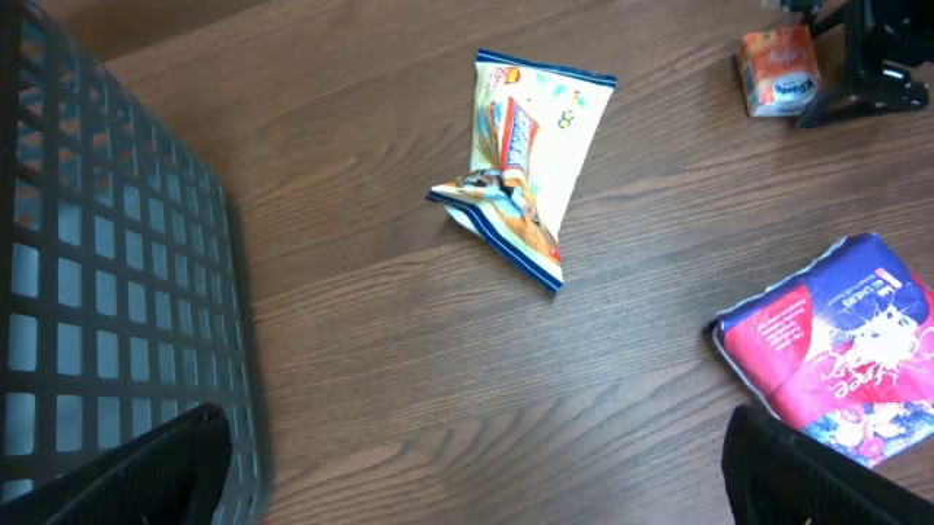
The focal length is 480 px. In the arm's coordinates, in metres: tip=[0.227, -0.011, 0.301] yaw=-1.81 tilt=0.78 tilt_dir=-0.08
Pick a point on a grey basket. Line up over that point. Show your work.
Grey basket: at (127, 323)
Going straight down, the gripper lands at: (526, 421)
Offset right in the picture ≈ -0.225 m
Offset up in the picture ≈ 0.053 m
Picture right, in the arm's axes = (cos(yaw), sin(yaw)) = (cos(-1.81), sin(-1.81)) = (-0.237, -0.972)
Picture up, in the arm's axes = (-sin(yaw), cos(yaw)) = (0.972, -0.237)
Move = offset right · picture right + offset up · picture up = -0.225 · (-0.237, -0.972) + 0.053 · (0.972, -0.237) = (0.105, 0.206) m
New position = tip + move = (0.227, -0.011) + (0.105, 0.206) = (0.332, 0.195) m
Length of the move = √(0.105² + 0.206²) = 0.231 m
Lined up before the move (within 0.02 m)? 0.231 ≥ 0.02, so no
